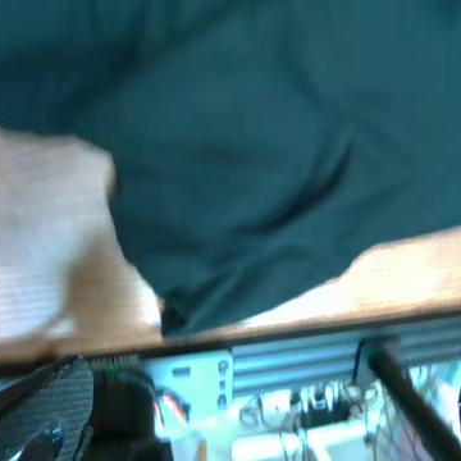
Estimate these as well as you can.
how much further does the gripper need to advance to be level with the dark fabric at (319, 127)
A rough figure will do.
Roughly 10 in

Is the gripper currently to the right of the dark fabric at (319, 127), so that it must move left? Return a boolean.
False

